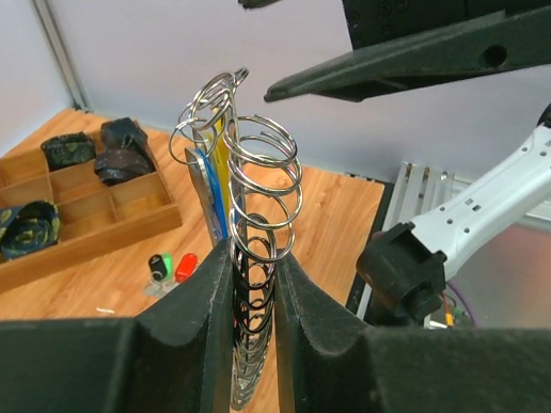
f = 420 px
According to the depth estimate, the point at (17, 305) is 0.556 m from the camera.
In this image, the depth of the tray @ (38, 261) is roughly 0.565 m.
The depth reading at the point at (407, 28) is 0.179 m.
